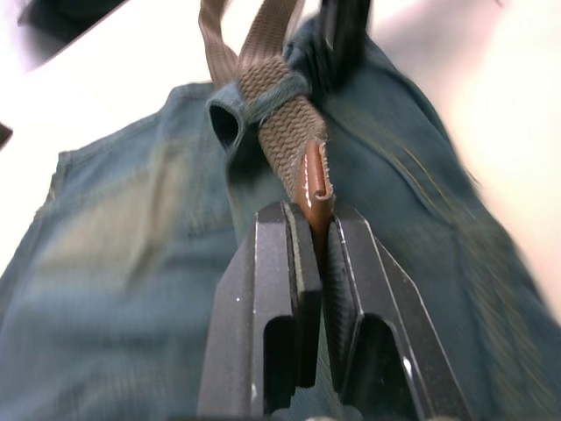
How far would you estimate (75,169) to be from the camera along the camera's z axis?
1.198 ft

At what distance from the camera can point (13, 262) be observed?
32.6 cm

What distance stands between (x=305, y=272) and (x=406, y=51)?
21.8 cm

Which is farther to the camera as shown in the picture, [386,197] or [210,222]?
[210,222]

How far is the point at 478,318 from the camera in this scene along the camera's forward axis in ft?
0.412

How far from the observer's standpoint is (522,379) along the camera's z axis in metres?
0.111

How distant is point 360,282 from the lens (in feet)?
0.206

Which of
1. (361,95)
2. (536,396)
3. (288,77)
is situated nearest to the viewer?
(536,396)

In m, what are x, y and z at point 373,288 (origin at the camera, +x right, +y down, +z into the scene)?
(0.017, 0.015, 0.062)

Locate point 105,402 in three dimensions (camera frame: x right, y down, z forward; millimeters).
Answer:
(-96, 108, 189)

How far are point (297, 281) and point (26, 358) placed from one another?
0.881 ft

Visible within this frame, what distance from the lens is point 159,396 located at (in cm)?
17.6

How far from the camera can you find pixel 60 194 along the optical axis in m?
0.355

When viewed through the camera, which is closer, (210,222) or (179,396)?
(179,396)

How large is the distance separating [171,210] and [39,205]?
0.727 feet

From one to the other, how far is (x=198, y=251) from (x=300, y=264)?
158 mm

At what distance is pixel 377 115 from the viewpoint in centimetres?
20.2

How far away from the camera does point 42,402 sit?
0.683 ft

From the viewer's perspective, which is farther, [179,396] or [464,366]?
[179,396]

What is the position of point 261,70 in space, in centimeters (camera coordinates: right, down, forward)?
(-0.8, -6.6, 16.3)

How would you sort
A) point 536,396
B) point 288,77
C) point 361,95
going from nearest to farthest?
1. point 536,396
2. point 288,77
3. point 361,95

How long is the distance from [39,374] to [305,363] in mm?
239

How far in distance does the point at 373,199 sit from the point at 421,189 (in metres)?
0.023
